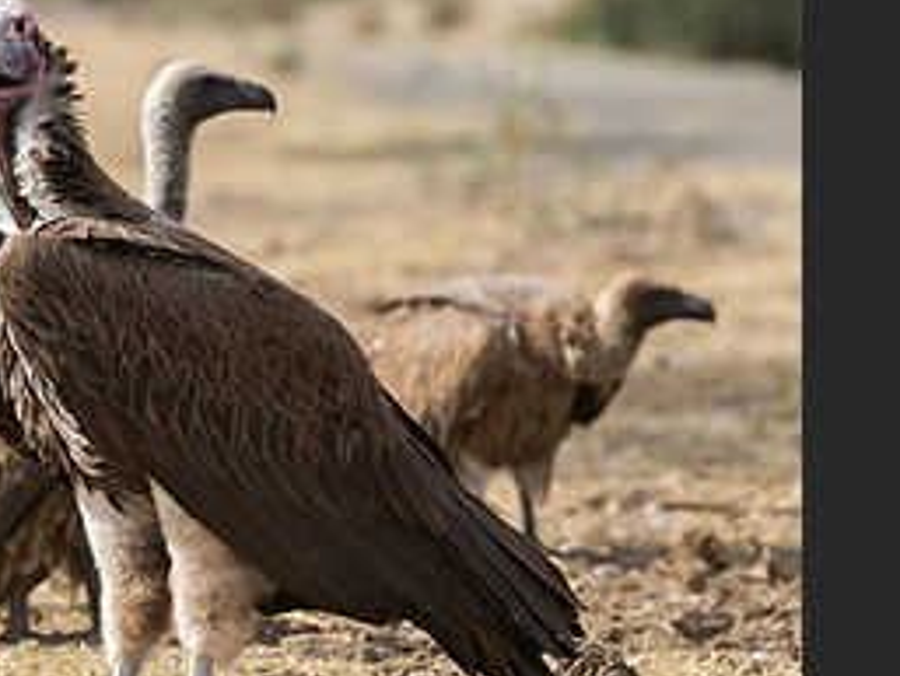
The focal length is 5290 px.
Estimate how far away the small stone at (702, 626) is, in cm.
1370.7
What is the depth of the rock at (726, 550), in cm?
1542.2
